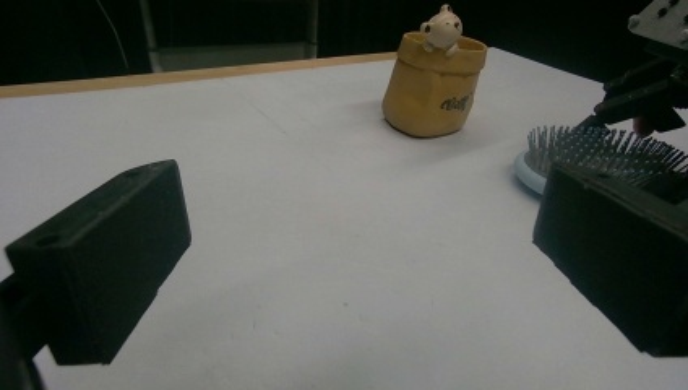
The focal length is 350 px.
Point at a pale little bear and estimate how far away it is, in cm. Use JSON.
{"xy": [442, 26], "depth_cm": 26.2}
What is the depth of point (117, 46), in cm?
137.6
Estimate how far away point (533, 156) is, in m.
0.263
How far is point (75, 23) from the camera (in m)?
1.282
